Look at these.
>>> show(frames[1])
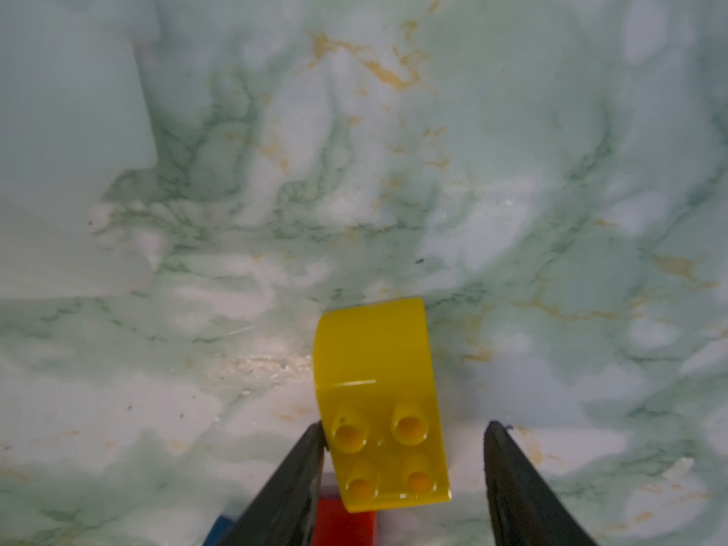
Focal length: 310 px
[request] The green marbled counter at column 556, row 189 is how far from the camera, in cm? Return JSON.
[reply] {"estimate_cm": 7.8}
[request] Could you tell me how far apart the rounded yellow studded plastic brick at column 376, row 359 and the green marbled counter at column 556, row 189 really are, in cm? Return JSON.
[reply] {"estimate_cm": 6.5}
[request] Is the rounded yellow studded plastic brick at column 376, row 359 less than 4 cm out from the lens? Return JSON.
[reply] {"estimate": false}
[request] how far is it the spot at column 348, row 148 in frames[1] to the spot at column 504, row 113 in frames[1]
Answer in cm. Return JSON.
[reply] {"estimate_cm": 4.2}
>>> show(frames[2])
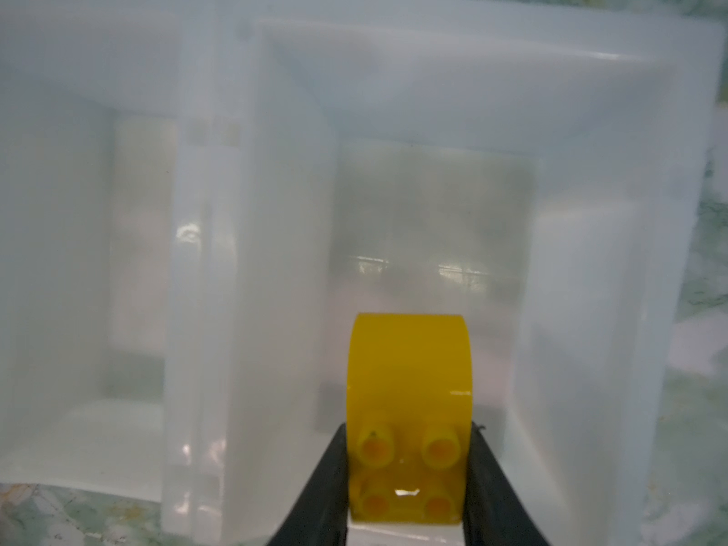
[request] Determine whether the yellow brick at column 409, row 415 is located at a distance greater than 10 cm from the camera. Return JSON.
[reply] {"estimate": false}
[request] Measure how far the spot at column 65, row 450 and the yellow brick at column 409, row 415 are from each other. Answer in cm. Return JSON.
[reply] {"estimate_cm": 16.7}
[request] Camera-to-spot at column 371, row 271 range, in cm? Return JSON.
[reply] {"estimate_cm": 15.6}
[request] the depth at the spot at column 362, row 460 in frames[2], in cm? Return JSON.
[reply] {"estimate_cm": 7.5}
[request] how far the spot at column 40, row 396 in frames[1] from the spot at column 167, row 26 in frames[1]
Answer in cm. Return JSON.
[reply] {"estimate_cm": 12.0}
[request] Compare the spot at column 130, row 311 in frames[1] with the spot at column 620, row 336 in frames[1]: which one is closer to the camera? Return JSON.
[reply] {"estimate": "spot at column 620, row 336 in frames[1]"}
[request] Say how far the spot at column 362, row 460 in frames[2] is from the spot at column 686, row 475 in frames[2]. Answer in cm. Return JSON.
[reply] {"estimate_cm": 18.2}
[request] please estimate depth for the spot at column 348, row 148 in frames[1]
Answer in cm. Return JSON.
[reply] {"estimate_cm": 8.4}
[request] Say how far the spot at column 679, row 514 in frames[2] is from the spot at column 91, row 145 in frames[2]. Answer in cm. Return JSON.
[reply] {"estimate_cm": 34.1}
